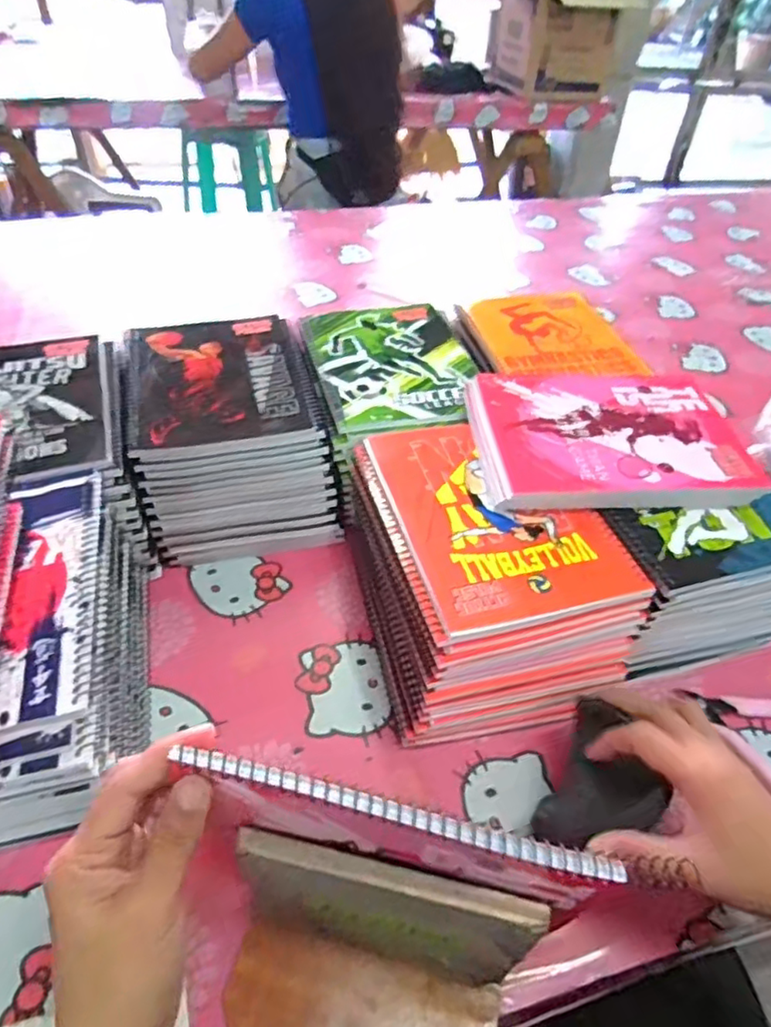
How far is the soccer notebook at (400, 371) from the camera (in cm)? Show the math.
Edge pixels: (314, 370), (479, 370)
Actual span ~ 16.0 cm
Span in pixels = 479 - 314 = 165 px
Focal length ~ 620 px
Depth = focal length * actual span / span in pixels = 620 * 16.0 / 165 = 60.1 cm
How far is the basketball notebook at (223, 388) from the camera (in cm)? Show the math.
Edge pixels: (128, 427), (318, 427)
Actual span ~ 17.3 cm
Span in pixels = 318 - 128 = 190 px
Depth = focal length * actual span / span in pixels = 620 * 17.3 / 190 = 56.5 cm
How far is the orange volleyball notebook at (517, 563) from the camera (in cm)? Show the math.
Edge pixels: (357, 449), (654, 592)
Actual span ~ 24.6 cm
Span in pixels = sqrt((654 - 357)**2 + (592 - 449)**2) = 330 px
Depth = focal length * actual span / span in pixels = 620 * 24.6 / 330 = 46.2 cm
